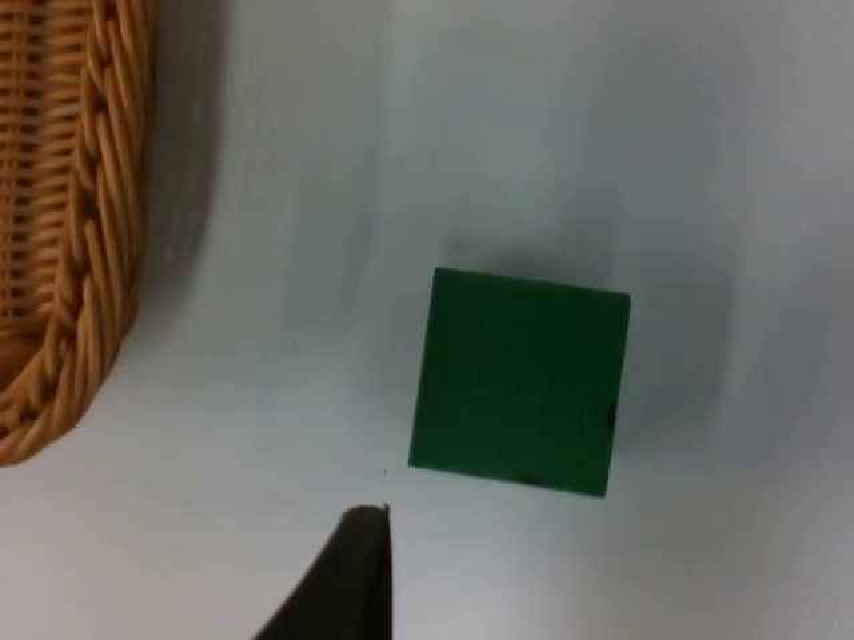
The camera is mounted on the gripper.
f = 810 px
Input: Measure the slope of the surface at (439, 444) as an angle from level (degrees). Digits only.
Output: 8
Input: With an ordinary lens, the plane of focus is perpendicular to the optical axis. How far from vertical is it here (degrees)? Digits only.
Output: 84
